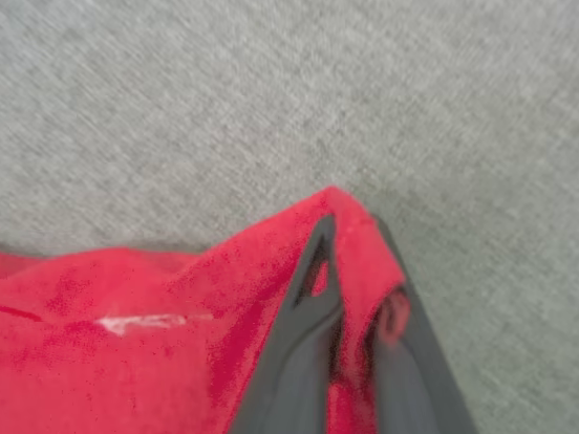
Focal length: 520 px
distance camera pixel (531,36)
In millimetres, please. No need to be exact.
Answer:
The image puts pixel (531,36) at a depth of 126 mm.
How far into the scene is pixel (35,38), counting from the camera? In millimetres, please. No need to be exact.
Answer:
The range from the camera to pixel (35,38) is 131 mm.
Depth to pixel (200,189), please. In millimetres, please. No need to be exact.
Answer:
Seen from the camera, pixel (200,189) lies at a depth of 127 mm.
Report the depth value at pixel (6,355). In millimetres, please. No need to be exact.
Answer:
The camera is separated from pixel (6,355) by 125 mm.
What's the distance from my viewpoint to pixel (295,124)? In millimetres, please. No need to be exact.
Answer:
Pixel (295,124) has a depth from the camera of 127 mm.
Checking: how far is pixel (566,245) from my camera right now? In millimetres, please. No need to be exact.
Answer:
The distance from the camera to pixel (566,245) is 123 mm.
